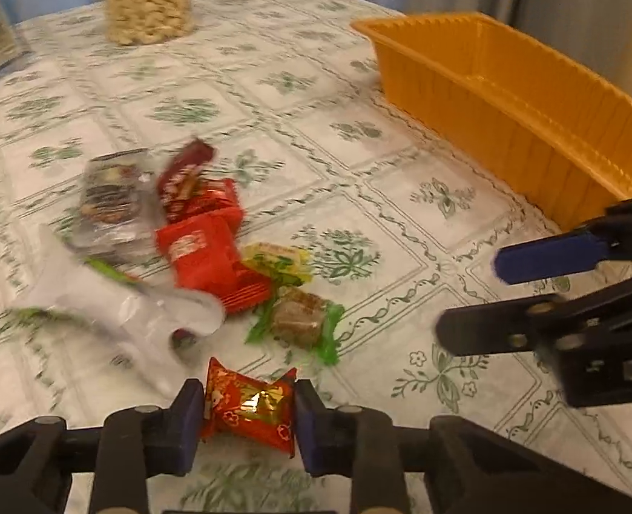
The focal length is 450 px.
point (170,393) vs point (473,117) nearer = Point (170,393)
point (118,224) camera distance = 210 millimeters
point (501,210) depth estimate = 288 millimeters
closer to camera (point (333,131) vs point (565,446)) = Point (565,446)
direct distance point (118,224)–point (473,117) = 240 millimeters
